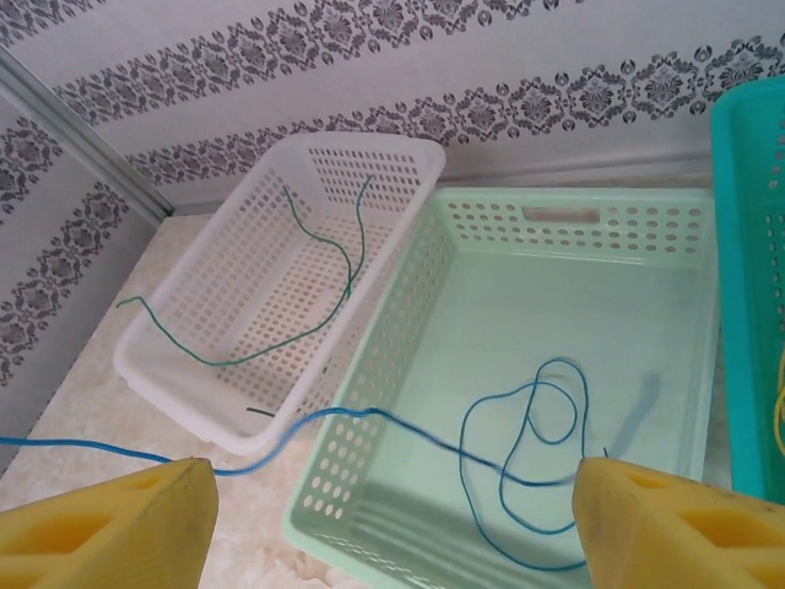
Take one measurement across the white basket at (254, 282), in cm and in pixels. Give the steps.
Actual size ≈ 35.0 cm
Edge pixels: (184, 426), (400, 137)
Apparent size = √((400 − 184)² + (426 − 137)²) = 361 px
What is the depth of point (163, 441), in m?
0.557
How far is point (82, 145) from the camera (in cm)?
76.2
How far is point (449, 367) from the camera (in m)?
0.458
